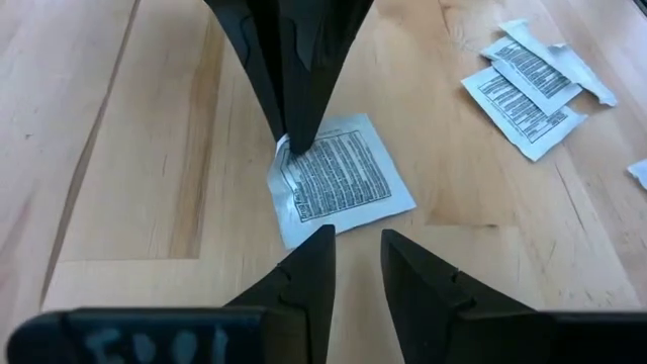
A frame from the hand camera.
Please give distance of the packet near 336,179 from the spot at pixel 436,82.
A) 18.1 cm
B) 8.6 cm
C) 4.1 cm
-> B
camera to the packet near 336,179 longer than camera to the spot at pixel 436,82?
A) Yes
B) No
-> B
I'd like the distance from the camera to the spot at pixel 358,141.
A) 8.5 cm
B) 25.6 cm
C) 14.8 cm
-> C
how far between the spot at pixel 358,141 and the spot at pixel 108,237
A) 10.3 cm
B) 14.4 cm
-> A
Is it the case that the spot at pixel 446,277 lies farther from the camera than the spot at pixel 315,110?
A) No
B) Yes
-> A
Tell me how far it is between the spot at pixel 98,302 and the spot at pixel 315,110.
A) 4.5 cm
B) 20.4 cm
C) 9.6 cm
-> C
Could you estimate how far the spot at pixel 92,113 is from the camera?
A) 40.3 cm
B) 22.9 cm
C) 13.0 cm
-> C
